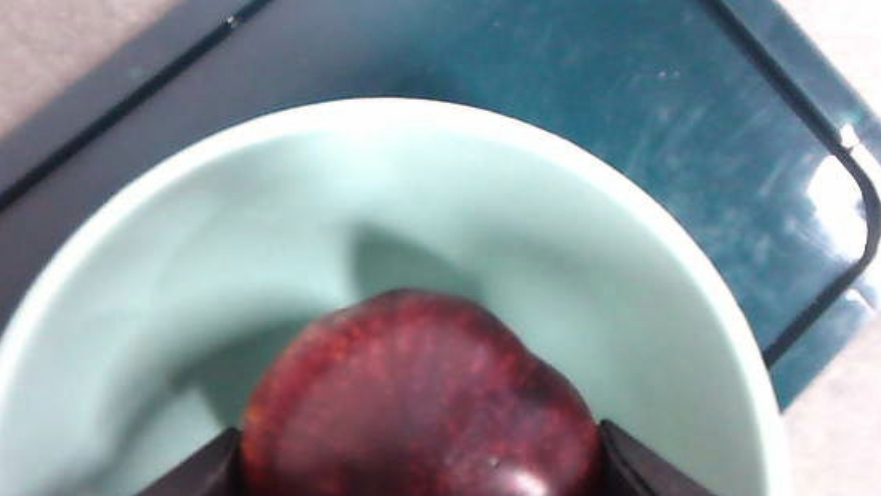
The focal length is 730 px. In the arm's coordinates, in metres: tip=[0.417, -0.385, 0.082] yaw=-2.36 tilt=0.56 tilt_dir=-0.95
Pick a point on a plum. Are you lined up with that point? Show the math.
Plum: at (422, 469)
Going straight down, the gripper lands at: (428, 445)
Gap right in the image: about -0.003 m
Gap up in the image: about -0.003 m
Image right, in the arm's axes = (cos(yaw), sin(yaw)) = (cos(-2.36), sin(-2.36)) = (-0.710, -0.704)
Image up, in the arm's axes = (-sin(yaw), cos(yaw)) = (0.704, -0.710)
Move = gap right * image right + gap up * image up = -0.003 * (-0.710, -0.704) + (-0.003) * (0.704, -0.710) = (0.000, 0.004) m
Target = tip + move = (0.417, -0.385) + (0.000, 0.004) = (0.417, -0.381) m
Distance to move = sqrt(0.000^2 + 0.004^2) = 0.004 m
Lined up (within 0.02 m)? 0.004 < 0.02, so yes
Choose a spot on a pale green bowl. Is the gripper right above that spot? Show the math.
Pale green bowl: at (140, 302)
Going straight down, the gripper lands at: (428, 445)
Gap right in the image: about -0.049 m
Gap up in the image: about 0.025 m
Image right, in the arm's axes = (cos(yaw), sin(yaw)) = (cos(-2.36), sin(-2.36)) = (-0.710, -0.704)
Image up, in the arm's axes = (-sin(yaw), cos(yaw)) = (0.704, -0.710)
Move = gap right * image right + gap up * image up = -0.049 * (-0.710, -0.704) + 0.025 * (0.704, -0.710) = (0.052, 0.017) m
Target = tip + move = (0.417, -0.385) + (0.052, 0.017) = (0.469, -0.368) m
Distance to move = sqrt(0.052^2 + 0.017^2) = 0.055 m
Lined up (within 0.02 m)? 0.055 >= 0.02, so no
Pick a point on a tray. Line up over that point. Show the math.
Tray: at (573, 29)
Going straight down, the gripper lands at: (428, 445)
Gap right in the image: about 0.040 m
Gap up in the image: about 0.097 m
Image right, in the arm's axes = (cos(yaw), sin(yaw)) = (cos(-2.36), sin(-2.36)) = (-0.710, -0.704)
Image up, in the arm's axes = (-sin(yaw), cos(yaw)) = (0.704, -0.710)
Move = gap right * image right + gap up * image up = 0.040 * (-0.710, -0.704) + 0.097 * (0.704, -0.710) = (0.040, -0.097) m
Target = tip + move = (0.417, -0.385) + (0.040, -0.097) = (0.457, -0.482) m
Distance to move = sqrt(0.040^2 + (-0.097)^2) = 0.105 m
Lined up before the move (within 0.02 m)? 0.105 >= 0.02, so no
